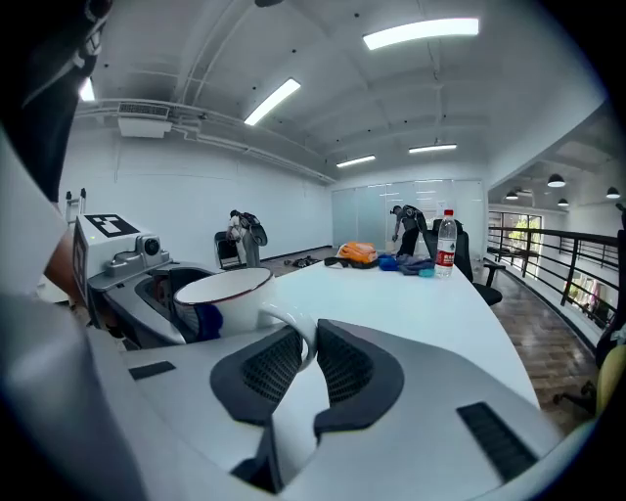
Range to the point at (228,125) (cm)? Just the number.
244.3

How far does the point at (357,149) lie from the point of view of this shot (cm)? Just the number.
453.5

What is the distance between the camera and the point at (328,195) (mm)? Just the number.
5917

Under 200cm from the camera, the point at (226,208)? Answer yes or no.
No

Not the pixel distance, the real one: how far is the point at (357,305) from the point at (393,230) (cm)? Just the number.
512.1

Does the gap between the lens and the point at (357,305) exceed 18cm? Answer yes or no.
Yes

